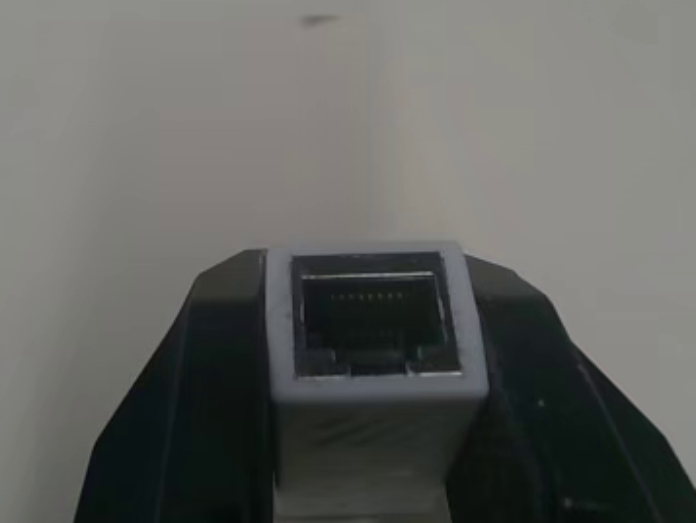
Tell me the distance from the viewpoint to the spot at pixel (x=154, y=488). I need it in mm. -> 60 millimeters
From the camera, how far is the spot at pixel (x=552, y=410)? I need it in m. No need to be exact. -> 0.07 meters
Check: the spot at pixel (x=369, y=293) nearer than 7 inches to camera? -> Yes
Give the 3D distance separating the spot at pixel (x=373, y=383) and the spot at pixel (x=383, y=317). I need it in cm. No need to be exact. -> 1 centimeter
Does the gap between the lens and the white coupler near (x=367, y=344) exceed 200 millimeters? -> No
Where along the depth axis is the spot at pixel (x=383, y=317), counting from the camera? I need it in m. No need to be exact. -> 0.08 meters
